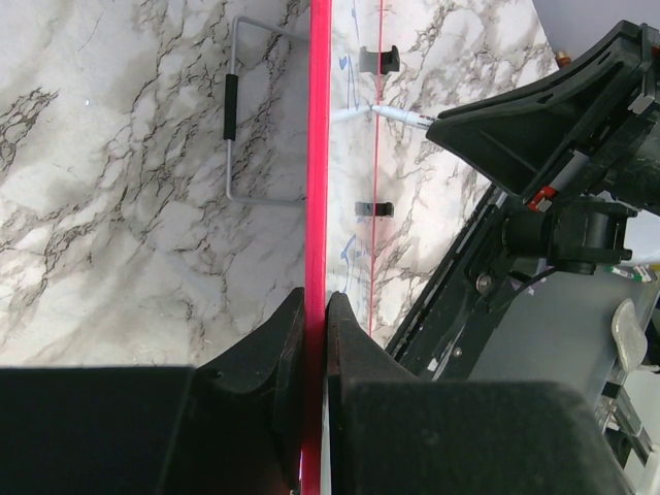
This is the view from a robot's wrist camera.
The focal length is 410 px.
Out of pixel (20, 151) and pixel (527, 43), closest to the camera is pixel (20, 151).
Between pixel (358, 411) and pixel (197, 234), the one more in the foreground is pixel (358, 411).
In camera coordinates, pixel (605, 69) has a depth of 20.1 centimetres.
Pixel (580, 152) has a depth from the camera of 23.0 centimetres.
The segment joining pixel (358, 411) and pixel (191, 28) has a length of 35.6 centimetres.
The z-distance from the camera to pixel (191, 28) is 31.5 centimetres.
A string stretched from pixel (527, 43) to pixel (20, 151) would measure 61.5 centimetres.
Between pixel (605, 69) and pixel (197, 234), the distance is 29.1 centimetres.
